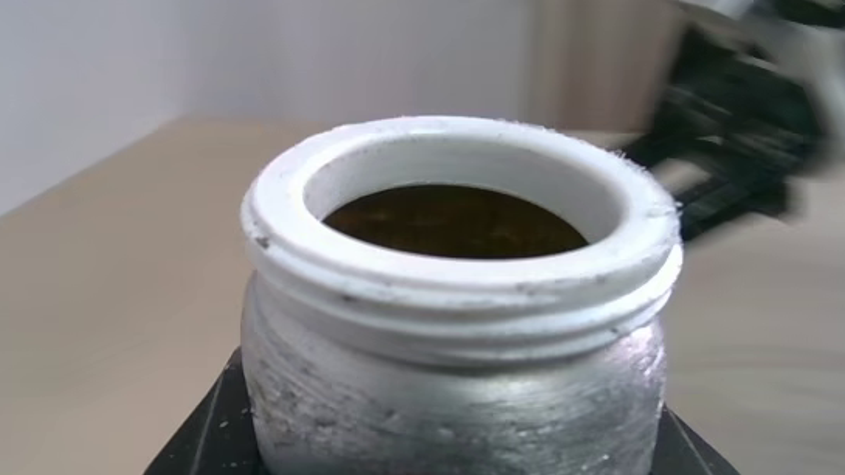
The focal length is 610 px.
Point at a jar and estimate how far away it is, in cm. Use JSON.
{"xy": [486, 391], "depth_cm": 5.3}
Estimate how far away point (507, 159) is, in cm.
6.8
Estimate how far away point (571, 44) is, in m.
0.894
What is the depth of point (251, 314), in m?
0.060
